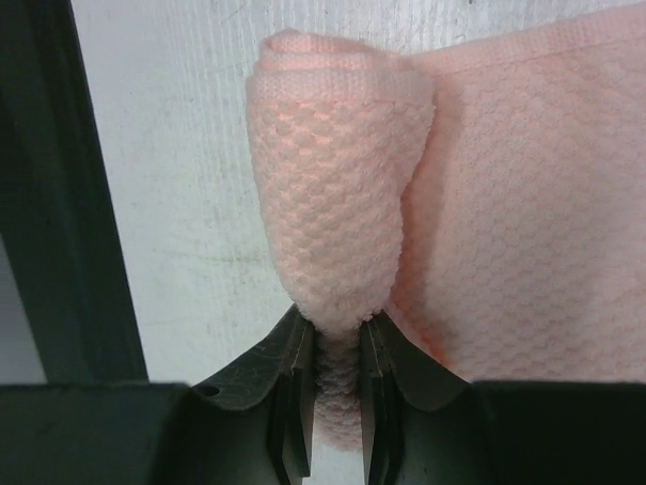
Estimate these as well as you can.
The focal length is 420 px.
- Looking at this frame, how far are the fingertips from the pink towel at 534,192?
[A] 5.8 inches [B] 3.0 inches
- [B] 3.0 inches
